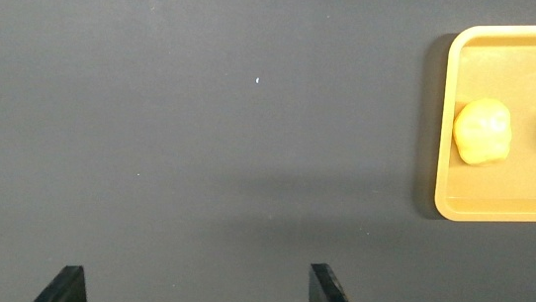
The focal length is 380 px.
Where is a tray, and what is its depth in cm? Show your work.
Position in the image: (491, 58)
Edges: (485, 27), (485, 220)
Apparent span = 220 - 27 = 193 px
Real span: about 26.2 cm
Depth = focal length * real span / apparent span = 380 * 26.2 / 193 = 51.6 cm
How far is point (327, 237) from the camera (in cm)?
57.3
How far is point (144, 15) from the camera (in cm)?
52.3
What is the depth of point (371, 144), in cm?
54.6
